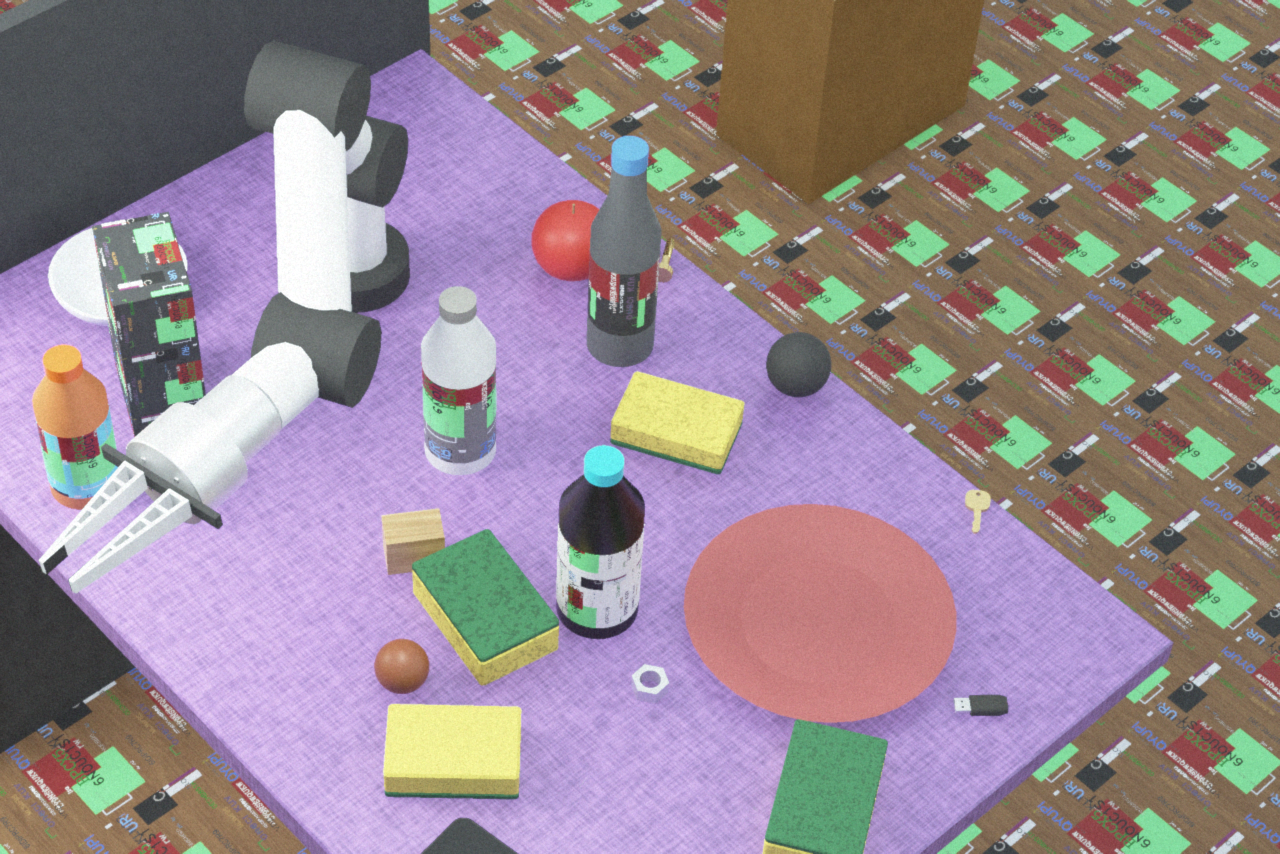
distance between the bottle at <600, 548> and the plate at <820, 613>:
0.21 meters.
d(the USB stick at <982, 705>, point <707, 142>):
1.53 meters.
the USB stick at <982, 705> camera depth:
1.96 meters.
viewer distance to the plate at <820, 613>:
2.02 meters.
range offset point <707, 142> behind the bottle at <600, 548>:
1.45 meters.
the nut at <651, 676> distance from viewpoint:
1.97 meters.
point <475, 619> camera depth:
1.96 meters.
